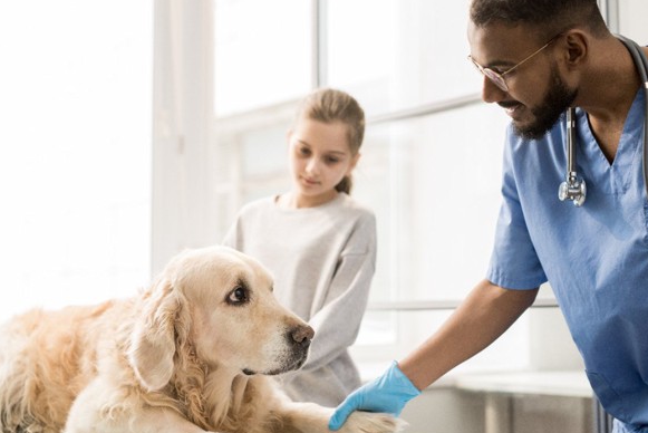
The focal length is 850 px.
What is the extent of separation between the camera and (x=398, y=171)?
2607 mm

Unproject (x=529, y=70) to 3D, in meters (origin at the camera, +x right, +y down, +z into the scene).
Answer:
(0.32, -0.23, 1.32)

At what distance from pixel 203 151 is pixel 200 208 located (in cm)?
19

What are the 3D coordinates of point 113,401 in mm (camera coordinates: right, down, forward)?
(-341, 298, 1380)

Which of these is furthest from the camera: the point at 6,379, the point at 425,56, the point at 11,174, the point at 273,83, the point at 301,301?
the point at 273,83

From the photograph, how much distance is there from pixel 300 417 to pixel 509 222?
514mm

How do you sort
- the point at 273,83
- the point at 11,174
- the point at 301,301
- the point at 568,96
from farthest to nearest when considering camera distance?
the point at 273,83
the point at 11,174
the point at 301,301
the point at 568,96

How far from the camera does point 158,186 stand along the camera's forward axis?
9.12 feet

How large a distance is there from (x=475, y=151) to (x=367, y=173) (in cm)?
52

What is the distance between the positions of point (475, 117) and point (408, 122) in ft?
0.86

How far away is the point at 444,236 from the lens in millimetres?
2433

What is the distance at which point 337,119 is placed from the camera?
208 centimetres

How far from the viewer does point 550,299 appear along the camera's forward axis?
6.95ft

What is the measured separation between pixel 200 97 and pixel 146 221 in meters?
0.53

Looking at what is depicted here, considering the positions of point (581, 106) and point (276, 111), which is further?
point (276, 111)

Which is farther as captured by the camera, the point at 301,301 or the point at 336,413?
the point at 301,301

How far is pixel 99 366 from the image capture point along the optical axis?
4.84ft

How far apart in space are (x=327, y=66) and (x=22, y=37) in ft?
4.26

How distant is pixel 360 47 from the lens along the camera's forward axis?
2783mm

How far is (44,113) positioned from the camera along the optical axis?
10.7ft

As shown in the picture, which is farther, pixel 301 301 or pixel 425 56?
pixel 425 56

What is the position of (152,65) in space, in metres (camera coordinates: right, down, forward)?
(-0.57, -0.50, 2.84)

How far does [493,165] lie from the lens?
230 cm
